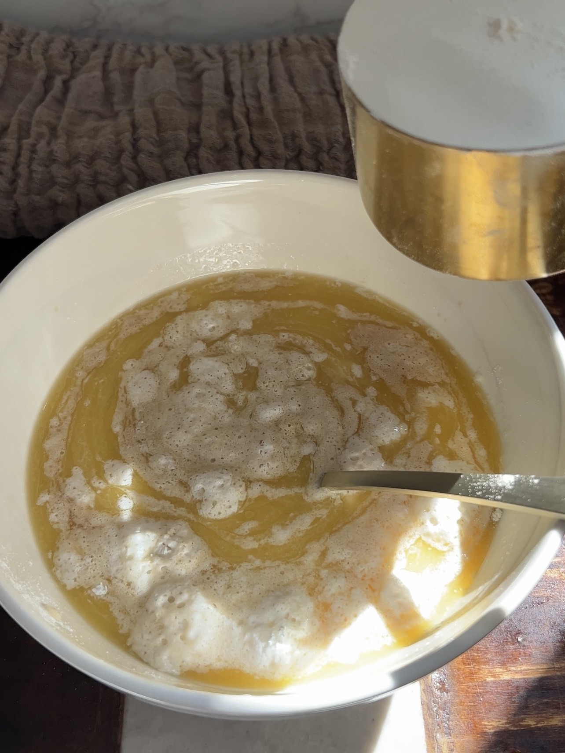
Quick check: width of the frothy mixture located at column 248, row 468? I'd say 15.5 cm.
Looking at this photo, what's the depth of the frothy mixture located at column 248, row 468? The camera is 37.4 cm from the frothy mixture located at column 248, row 468.
